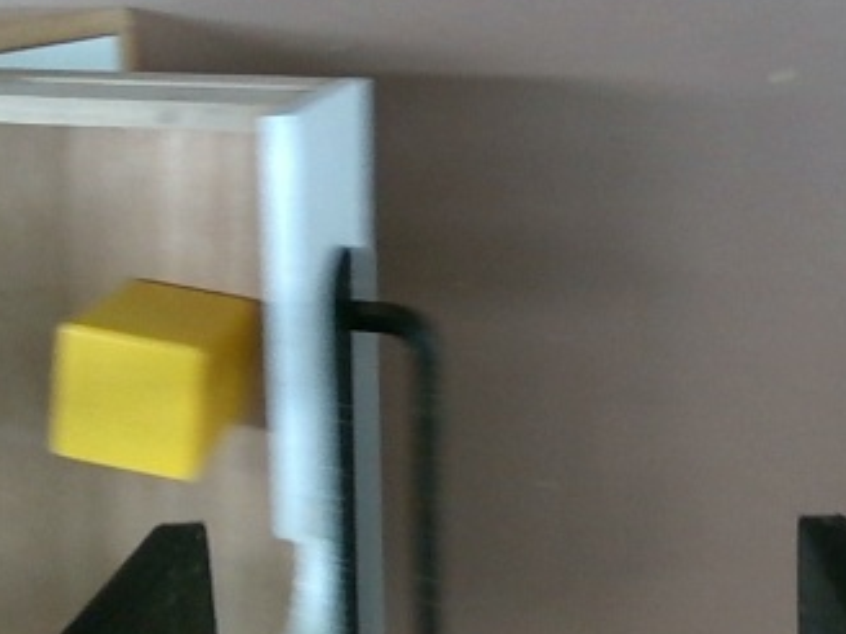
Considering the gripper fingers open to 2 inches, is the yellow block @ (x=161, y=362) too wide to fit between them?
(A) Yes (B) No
(A)
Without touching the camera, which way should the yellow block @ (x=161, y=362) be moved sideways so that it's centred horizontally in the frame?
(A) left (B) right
(B)
